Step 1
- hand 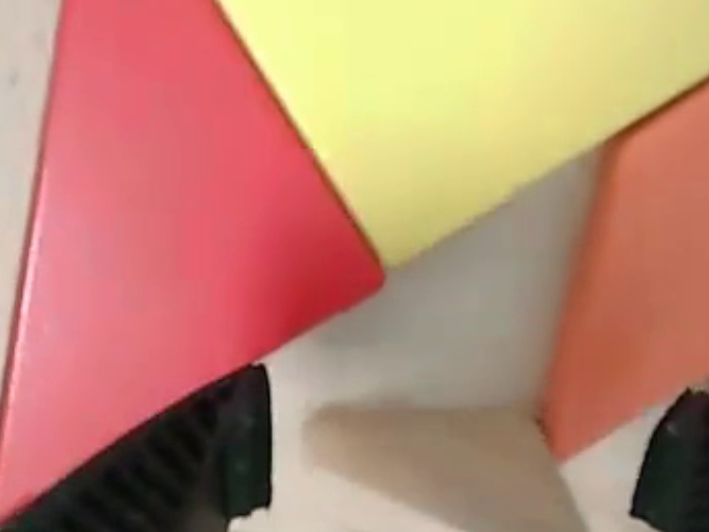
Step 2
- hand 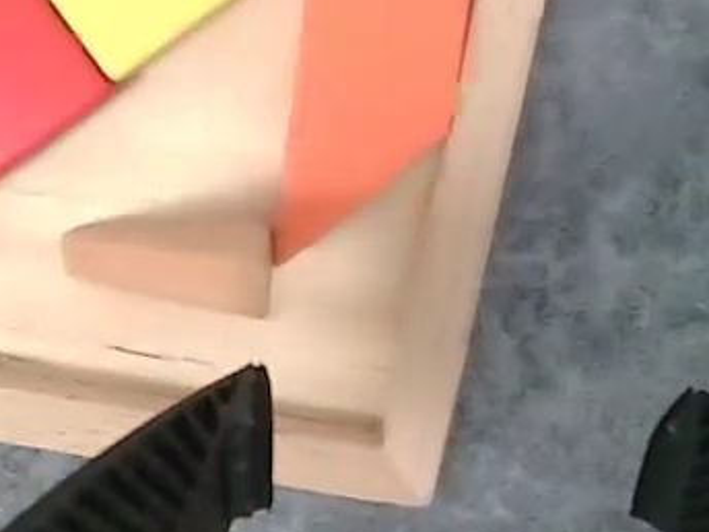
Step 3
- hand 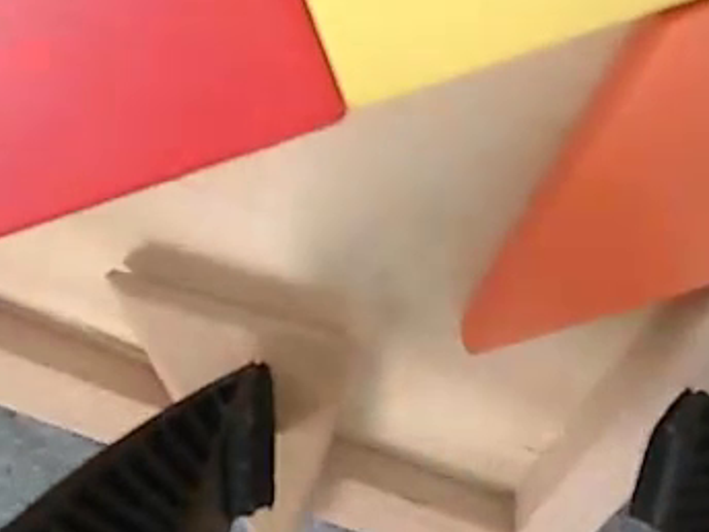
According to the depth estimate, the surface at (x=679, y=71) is 4.2 in from the camera.
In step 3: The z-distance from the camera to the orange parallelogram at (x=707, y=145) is 4.4 in.
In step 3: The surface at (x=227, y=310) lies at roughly 5.1 in from the camera.
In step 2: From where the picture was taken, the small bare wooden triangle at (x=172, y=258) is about 6.0 in away.
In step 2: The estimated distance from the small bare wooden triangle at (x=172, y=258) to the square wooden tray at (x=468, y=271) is 1.9 in.
